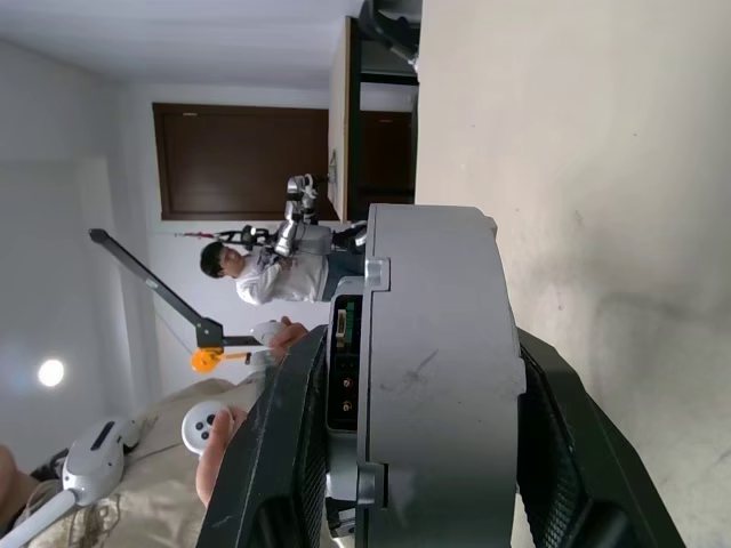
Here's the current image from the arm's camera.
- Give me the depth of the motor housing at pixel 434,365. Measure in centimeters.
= 7.2
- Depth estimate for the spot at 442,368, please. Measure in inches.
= 2.8
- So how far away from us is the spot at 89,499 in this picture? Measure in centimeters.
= 53.1
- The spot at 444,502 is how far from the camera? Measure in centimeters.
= 6.7
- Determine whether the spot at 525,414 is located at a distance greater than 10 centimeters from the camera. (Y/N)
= N.
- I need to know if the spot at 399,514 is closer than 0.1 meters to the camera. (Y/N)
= Y.
